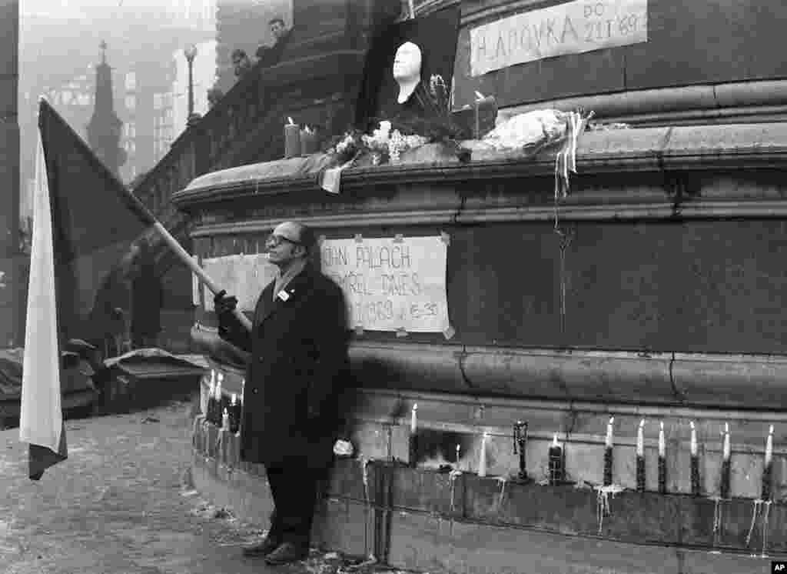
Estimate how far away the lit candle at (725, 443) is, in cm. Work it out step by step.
Edge pixels: (726, 422), (726, 460)
Actual size: about 18.6 cm
Apparent size = 460 - 422 = 38 px
Focal length: about 1180 px
Depth = focal length * actual size / apparent size = 1180 * 18.6 / 38 = 577.6 cm
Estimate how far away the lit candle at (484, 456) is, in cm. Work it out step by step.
Edge pixels: (486, 431), (482, 476)
Actual size: about 23.9 cm
Apparent size = sqrt((486 - 482)^2 + (476 - 431)^2) = 45 px
Depth = focal length * actual size / apparent size = 1180 * 23.9 / 45 = 626.7 cm
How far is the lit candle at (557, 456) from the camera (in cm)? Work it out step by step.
Edge pixels: (556, 433), (556, 484)
Actual size: about 26.4 cm
Apparent size = 484 - 433 = 51 px
Depth = focal length * actual size / apparent size = 1180 * 26.4 / 51 = 610.8 cm
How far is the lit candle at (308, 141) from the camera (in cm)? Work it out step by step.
Edge pixels: (306, 125), (309, 154)
Actual size: about 19.4 cm
Apparent size = sqrt((309 - 306)^2 + (154 - 125)^2) = 29 px
Depth = focal length * actual size / apparent size = 1180 * 19.4 / 29 = 789.4 cm
